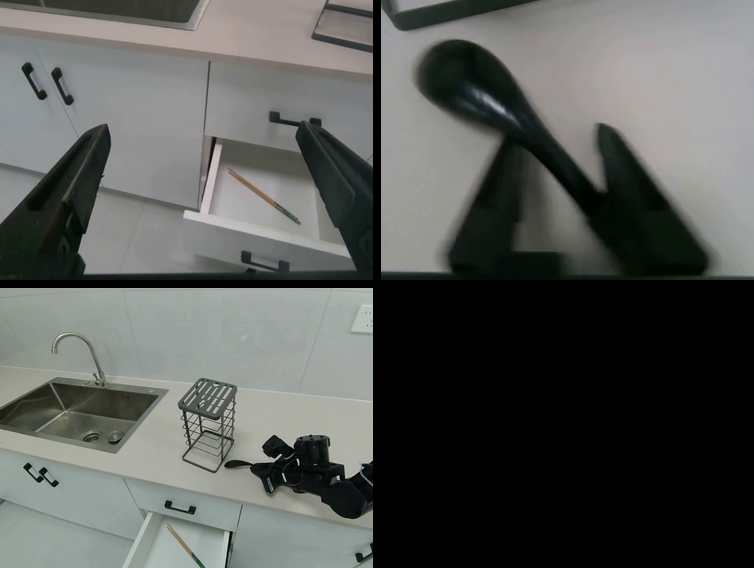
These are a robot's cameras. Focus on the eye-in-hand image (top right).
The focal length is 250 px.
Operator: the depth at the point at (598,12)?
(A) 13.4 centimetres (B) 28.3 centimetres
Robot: A
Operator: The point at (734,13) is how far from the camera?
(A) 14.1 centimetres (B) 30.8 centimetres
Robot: A
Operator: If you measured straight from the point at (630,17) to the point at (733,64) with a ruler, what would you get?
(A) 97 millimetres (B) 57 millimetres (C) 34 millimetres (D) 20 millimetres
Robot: B
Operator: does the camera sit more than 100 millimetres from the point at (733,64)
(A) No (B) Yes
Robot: B
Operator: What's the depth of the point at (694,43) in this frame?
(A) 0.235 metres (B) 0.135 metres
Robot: B
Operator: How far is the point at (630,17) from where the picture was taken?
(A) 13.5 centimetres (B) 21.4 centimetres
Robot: A
